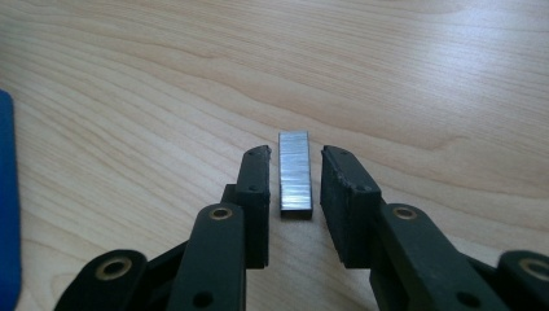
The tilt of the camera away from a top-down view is 31 deg.
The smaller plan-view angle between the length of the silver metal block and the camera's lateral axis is 90 deg.
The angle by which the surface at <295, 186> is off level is 4 deg.
